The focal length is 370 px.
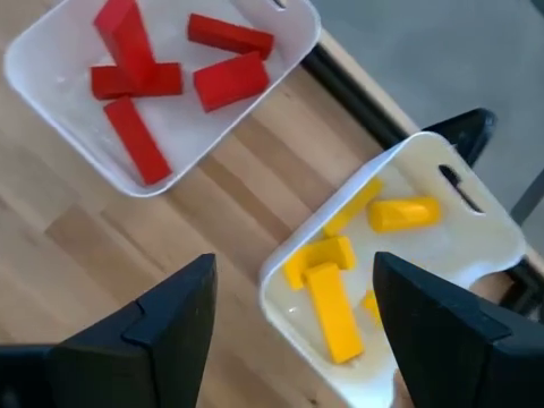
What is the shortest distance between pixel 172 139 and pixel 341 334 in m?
0.238

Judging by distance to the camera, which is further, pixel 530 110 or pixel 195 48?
pixel 530 110

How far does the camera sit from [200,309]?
8.6 cm

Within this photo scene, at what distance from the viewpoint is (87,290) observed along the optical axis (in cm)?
31.4

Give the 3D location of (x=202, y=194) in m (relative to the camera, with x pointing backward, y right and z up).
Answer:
(-0.338, -0.064, 0.009)

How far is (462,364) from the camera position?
67mm

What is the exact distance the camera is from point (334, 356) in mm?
345

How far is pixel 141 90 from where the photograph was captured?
0.314 m

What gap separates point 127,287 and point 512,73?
1717mm

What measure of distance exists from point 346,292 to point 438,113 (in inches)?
50.56

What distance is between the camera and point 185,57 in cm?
33.6

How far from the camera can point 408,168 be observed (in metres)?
0.358

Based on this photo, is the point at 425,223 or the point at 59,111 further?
the point at 425,223

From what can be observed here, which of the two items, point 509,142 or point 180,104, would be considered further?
point 509,142

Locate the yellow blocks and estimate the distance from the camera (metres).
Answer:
[331, 312], 0.340 metres

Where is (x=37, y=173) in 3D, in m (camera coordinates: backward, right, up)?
(-0.311, -0.202, 0.026)

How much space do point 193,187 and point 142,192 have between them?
0.045 metres

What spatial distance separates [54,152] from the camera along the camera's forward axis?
0.315m
